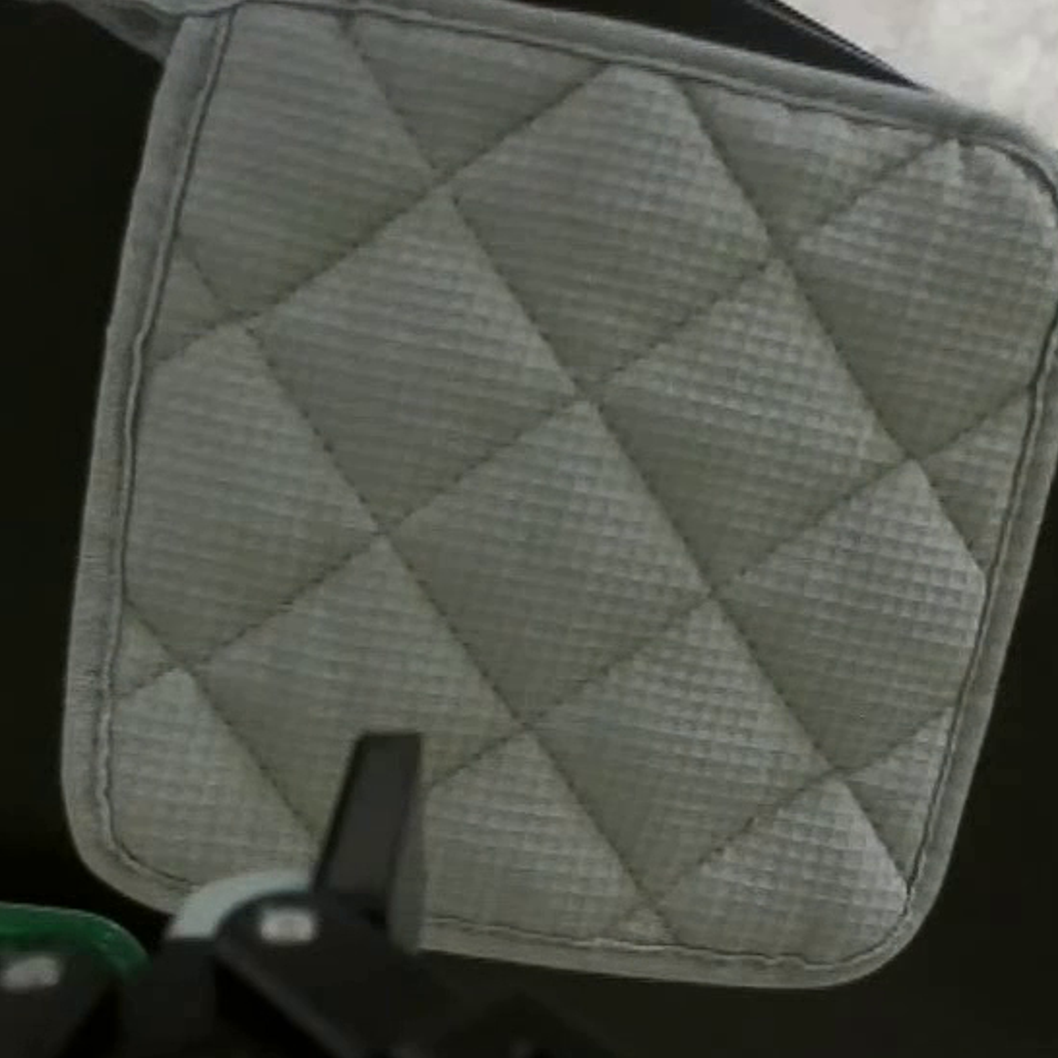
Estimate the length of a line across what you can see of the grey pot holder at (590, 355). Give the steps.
Physical size ≈ 21.0 cm
Edge pixels: (98, 413), (1027, 557)
Size in pixels = √((1027 − 98)² + (557 − 413)²) = 940 px
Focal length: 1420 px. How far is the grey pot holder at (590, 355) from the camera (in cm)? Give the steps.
Depth = focal length × physical size / size in pixels = 1420 × 21.0 / 940 = 31.7 cm
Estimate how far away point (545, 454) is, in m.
0.314
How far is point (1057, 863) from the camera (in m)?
0.462
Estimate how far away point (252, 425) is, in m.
0.305
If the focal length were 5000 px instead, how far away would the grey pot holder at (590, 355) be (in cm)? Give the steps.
Depth = focal length × physical size / size in pixels = 5000 × 21.0 / 940 = 111.7 cm
